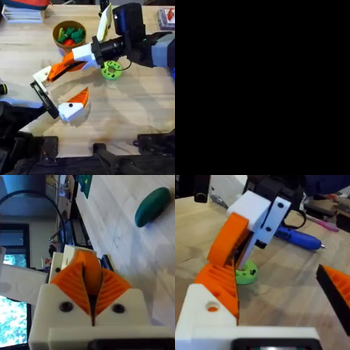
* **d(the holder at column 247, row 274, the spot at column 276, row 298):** 3.3 in
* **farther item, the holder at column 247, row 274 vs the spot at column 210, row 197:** the spot at column 210, row 197
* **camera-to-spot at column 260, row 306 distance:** 14.6 in
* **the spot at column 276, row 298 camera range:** 16.1 in
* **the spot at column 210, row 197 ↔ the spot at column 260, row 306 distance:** 23.1 in
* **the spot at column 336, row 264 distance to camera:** 24.7 in
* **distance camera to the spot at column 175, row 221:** 20.9 in
